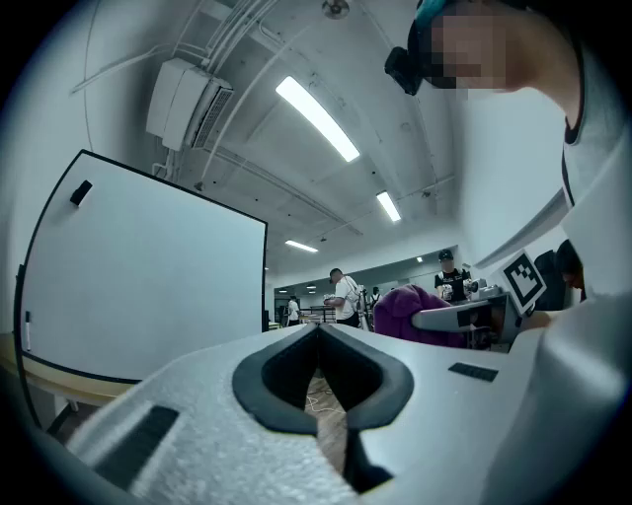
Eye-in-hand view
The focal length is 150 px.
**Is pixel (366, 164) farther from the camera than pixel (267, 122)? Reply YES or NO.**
YES

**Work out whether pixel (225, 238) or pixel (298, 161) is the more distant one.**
pixel (298, 161)

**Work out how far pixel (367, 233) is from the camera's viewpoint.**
~4.71 meters

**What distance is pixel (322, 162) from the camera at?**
~2.38 meters

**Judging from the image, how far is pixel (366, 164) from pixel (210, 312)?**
~2.95 meters

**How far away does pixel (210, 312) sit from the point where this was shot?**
~0.58 meters

